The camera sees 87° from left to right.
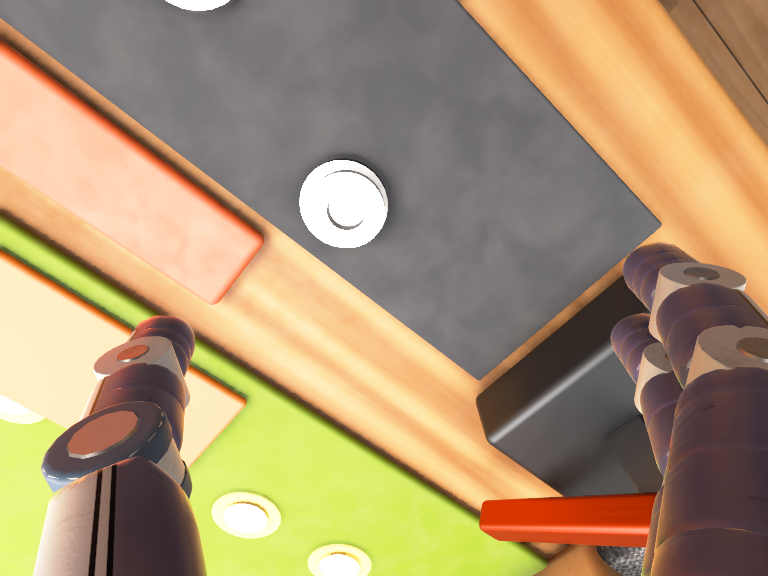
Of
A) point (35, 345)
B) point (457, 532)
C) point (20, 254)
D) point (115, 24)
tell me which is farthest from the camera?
point (457, 532)

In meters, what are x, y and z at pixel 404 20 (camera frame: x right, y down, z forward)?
(0.013, -0.173, 0.262)

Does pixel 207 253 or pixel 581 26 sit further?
pixel 207 253

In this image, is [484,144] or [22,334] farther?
[22,334]

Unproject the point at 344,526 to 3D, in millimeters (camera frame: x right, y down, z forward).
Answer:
(-44, 268, 456)

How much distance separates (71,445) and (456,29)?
0.29 meters

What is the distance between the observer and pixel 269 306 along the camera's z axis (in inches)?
14.03

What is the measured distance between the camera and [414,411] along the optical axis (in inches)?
15.91

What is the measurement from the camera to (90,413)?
86 millimetres

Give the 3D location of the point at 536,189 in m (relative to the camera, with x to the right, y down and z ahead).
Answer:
(0.115, -0.074, 0.306)

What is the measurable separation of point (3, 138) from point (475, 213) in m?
0.34

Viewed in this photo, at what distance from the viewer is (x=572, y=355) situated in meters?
0.32

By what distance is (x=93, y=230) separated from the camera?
329 mm

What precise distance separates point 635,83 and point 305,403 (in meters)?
0.38

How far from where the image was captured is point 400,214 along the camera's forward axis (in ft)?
1.03

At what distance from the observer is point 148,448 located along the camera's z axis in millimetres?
74

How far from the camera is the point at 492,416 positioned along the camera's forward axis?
35.3 cm

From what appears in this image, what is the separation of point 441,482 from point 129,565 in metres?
0.44

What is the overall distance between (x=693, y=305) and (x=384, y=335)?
0.29 m

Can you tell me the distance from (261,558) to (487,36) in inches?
22.55

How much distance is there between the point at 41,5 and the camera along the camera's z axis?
0.854 feet

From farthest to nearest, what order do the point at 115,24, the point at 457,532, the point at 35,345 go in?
the point at 457,532
the point at 35,345
the point at 115,24

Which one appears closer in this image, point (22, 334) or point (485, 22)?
point (485, 22)
